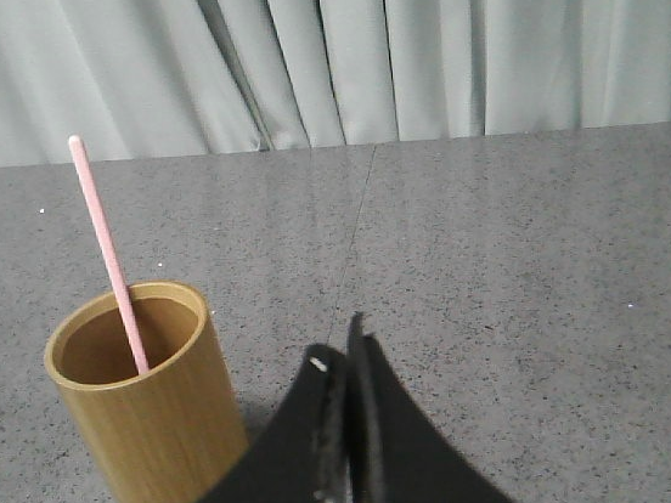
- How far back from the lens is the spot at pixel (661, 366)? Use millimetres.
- around 408 mm
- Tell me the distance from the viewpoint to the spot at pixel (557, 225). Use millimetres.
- around 563 mm
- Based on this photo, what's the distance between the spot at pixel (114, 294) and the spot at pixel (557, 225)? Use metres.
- around 0.404 m
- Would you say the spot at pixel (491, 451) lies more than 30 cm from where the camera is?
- yes
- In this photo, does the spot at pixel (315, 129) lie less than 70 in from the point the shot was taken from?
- yes
